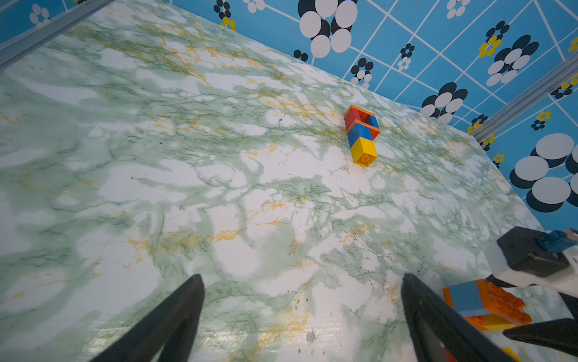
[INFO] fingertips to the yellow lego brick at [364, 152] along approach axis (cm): 27.9
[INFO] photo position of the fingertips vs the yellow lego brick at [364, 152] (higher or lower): lower
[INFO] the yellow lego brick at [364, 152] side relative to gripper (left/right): right
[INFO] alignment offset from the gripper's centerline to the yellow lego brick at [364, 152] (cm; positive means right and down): 12.0, 5.1
